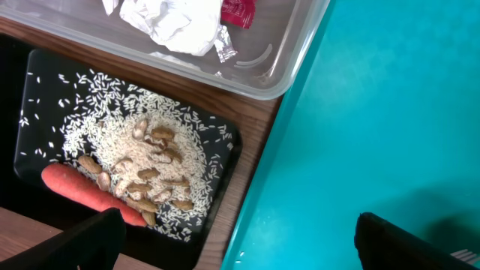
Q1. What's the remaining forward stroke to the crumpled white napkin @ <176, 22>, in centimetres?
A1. 14.9 centimetres.

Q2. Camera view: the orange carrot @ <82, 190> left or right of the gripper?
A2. Left.

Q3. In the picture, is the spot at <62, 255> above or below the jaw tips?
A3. Below.

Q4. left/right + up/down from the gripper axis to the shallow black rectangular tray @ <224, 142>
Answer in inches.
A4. Left by 0.7 inches; down by 2.1 inches.

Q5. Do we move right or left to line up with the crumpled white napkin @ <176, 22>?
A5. Left.

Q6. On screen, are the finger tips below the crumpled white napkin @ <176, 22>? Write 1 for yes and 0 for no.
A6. 1.

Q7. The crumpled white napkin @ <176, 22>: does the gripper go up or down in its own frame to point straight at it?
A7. Up.

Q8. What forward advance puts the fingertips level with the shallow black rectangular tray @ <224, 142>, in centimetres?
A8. 17.0 centimetres.

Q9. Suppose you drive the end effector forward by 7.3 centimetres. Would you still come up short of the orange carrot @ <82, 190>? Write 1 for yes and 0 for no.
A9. 1

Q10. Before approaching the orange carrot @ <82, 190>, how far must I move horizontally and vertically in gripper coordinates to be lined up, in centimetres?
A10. Left by 18.4 centimetres; down by 10.9 centimetres.

